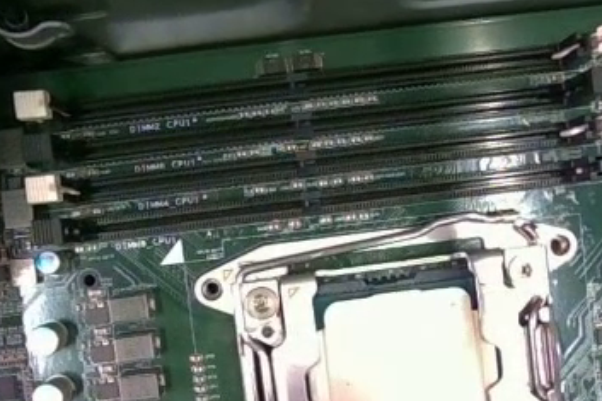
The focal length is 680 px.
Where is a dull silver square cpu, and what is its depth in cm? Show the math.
Pixel: (403, 372)
Opposite edges: (327, 382), (481, 368)
Span in the image = √((481 - 327)² + (382 - 368)²) = 155 px
Actual span ≈ 4.0 cm
Distance from the camera = focal length × actual span / span in the image = 680 × 4.0 / 155 = 17.5 cm
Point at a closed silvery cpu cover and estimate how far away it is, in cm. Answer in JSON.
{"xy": [529, 362], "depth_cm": 17.7}
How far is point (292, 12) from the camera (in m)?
0.17
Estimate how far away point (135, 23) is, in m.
0.17
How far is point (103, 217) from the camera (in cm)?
17.7
